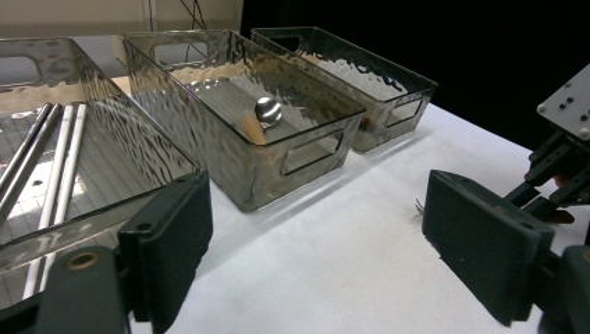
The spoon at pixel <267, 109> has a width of 1.2 in.
